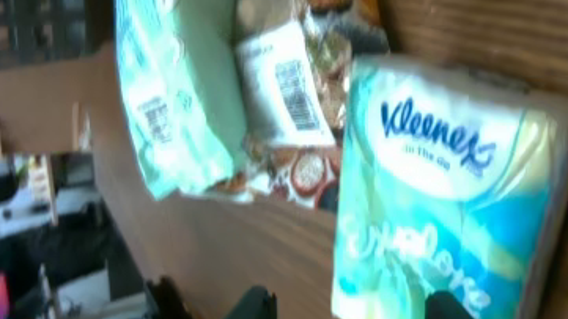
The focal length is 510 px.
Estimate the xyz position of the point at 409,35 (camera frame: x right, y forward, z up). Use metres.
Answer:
(0.040, 0.155, 0.039)

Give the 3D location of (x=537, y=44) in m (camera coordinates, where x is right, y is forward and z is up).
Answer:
(0.061, 0.115, 0.028)

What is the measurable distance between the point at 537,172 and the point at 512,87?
0.037 metres

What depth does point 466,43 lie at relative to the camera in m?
0.135

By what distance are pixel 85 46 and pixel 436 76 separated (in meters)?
0.381

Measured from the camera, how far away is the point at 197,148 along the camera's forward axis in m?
0.195

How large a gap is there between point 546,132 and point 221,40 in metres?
0.123

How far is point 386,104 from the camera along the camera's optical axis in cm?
11.5

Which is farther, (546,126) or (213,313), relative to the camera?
(213,313)

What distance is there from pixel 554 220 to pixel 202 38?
126 millimetres

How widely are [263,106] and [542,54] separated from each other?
3.77 inches

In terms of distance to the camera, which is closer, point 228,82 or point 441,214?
point 441,214

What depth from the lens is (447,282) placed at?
11.3 centimetres

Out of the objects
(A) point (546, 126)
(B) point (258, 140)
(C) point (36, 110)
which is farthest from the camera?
(C) point (36, 110)

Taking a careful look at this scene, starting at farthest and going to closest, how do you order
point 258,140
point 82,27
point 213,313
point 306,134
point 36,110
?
point 36,110
point 82,27
point 213,313
point 258,140
point 306,134

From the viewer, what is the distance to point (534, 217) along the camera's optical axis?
97 millimetres

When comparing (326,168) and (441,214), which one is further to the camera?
(326,168)

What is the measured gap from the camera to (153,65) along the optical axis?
8.01 inches

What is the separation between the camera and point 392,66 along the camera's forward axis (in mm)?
116

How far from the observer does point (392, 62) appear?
0.391ft

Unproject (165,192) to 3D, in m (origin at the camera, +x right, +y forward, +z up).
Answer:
(-0.049, 0.229, -0.014)

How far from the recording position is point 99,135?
0.760 meters
